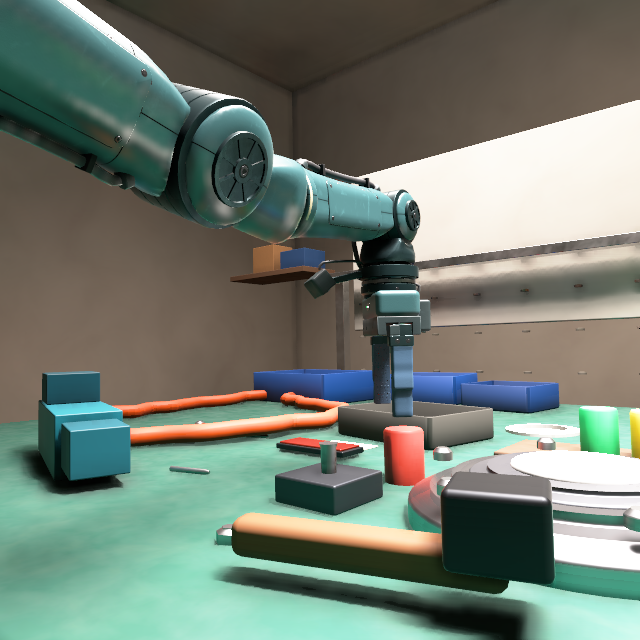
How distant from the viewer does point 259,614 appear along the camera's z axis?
12.51 inches

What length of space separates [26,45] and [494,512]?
321 millimetres

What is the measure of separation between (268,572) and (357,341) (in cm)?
303.1

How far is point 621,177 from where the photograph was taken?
155.8cm

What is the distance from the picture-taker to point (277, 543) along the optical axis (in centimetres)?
35.1

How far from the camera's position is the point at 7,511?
0.54 m

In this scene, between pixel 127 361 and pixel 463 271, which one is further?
pixel 127 361

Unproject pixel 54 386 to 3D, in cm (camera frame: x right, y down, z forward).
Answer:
(-39.1, 9.8, 79.6)

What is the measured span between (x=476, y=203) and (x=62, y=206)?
1.90 metres

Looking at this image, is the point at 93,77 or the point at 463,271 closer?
the point at 93,77

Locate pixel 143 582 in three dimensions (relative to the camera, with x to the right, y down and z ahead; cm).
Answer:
(-11.9, 17.7, 36.5)

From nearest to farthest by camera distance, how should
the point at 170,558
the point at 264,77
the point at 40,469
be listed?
the point at 170,558, the point at 40,469, the point at 264,77

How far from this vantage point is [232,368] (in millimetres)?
3294

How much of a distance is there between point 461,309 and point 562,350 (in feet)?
3.30

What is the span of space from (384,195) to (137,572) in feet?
1.38

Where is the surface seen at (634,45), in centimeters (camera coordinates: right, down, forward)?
(141.2, -123.2, 242.8)

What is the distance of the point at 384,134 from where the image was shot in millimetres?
3301

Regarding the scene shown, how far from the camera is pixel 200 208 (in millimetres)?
347

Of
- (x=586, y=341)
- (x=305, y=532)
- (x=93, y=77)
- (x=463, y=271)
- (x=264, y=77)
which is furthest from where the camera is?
(x=264, y=77)

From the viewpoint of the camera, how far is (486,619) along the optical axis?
0.31 m

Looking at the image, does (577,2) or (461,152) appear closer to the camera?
(461,152)

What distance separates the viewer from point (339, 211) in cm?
49.9

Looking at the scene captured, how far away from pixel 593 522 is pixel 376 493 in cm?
22.3
